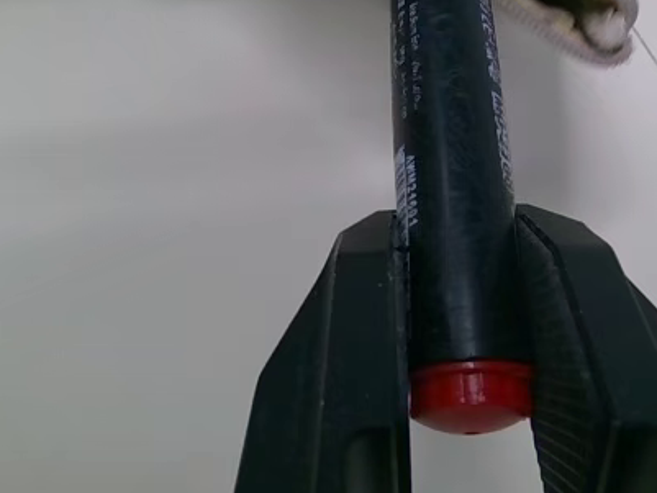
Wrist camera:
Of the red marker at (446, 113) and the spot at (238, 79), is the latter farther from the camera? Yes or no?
yes
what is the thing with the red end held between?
two black gripper fingers
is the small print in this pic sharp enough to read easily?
no, the image is soft and most of the small print is blurry.
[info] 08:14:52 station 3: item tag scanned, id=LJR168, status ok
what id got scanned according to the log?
LJR168
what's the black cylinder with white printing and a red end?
it looks like a red marker with a black barrel.
